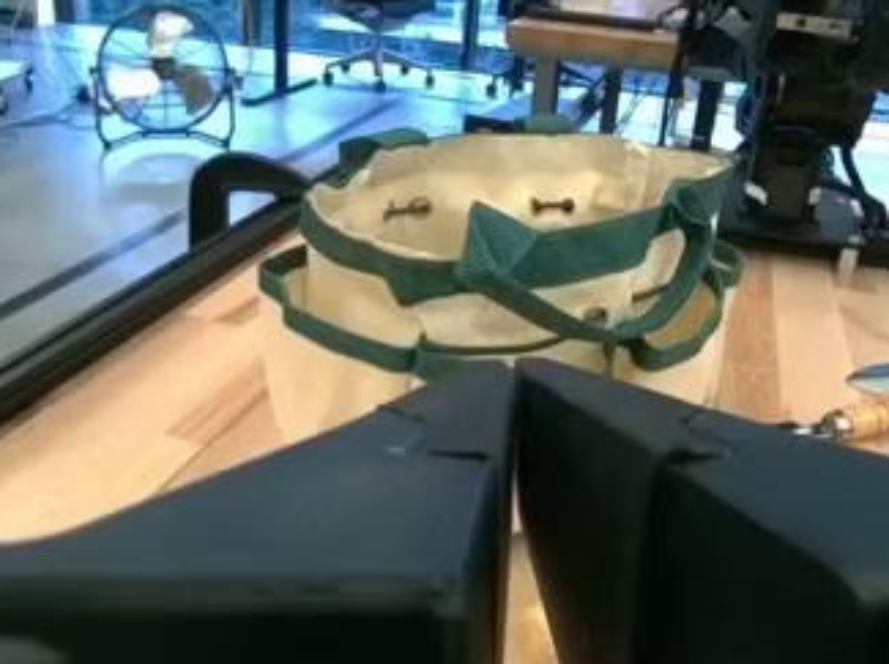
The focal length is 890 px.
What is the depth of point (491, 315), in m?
0.294
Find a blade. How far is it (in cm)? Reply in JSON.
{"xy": [884, 378], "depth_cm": 51.7}
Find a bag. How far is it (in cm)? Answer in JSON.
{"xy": [501, 244], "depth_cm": 28.3}
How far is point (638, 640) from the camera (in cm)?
6.3
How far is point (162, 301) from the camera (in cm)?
53.9
